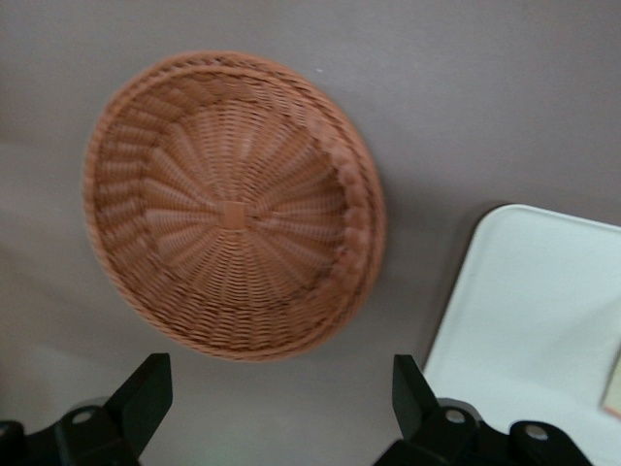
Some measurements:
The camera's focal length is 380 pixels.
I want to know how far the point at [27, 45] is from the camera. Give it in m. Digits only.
0.387

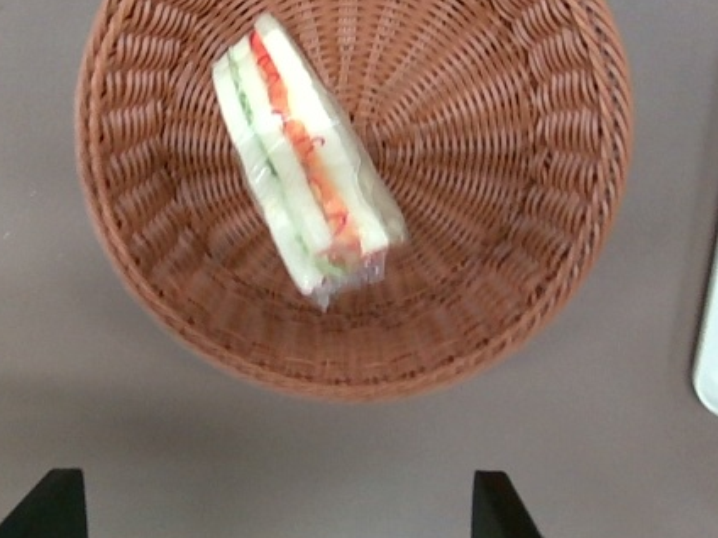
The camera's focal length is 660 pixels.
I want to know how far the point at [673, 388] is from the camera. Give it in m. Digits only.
0.463

